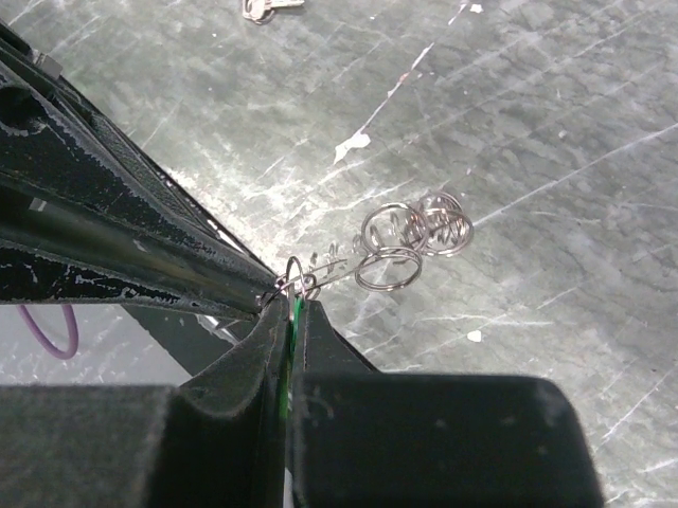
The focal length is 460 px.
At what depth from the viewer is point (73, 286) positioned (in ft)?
0.323

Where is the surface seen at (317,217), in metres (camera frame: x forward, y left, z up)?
(0.374, 0.018, 0.030)

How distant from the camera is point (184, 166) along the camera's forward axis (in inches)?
15.45

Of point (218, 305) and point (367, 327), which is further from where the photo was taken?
point (367, 327)

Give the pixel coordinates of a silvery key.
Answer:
[268,8]

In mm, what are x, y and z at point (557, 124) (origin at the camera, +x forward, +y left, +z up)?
(335, -156, 93)

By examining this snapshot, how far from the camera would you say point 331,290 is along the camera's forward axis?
0.376m

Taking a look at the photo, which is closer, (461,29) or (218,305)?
(218,305)

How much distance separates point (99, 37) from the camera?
39.9 centimetres

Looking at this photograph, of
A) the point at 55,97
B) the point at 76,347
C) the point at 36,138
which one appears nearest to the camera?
the point at 36,138

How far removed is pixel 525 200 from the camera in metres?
0.343

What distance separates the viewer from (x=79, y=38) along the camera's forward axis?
0.402 m

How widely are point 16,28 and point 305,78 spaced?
11.46 inches

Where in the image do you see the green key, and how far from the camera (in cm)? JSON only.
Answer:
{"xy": [298, 309], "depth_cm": 13.1}

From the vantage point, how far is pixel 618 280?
1.101 ft

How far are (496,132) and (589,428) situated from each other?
9.02 inches

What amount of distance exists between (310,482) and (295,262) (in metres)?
0.351

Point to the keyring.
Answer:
(411, 246)

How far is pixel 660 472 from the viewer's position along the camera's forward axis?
1.117 feet

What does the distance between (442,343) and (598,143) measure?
0.600 ft
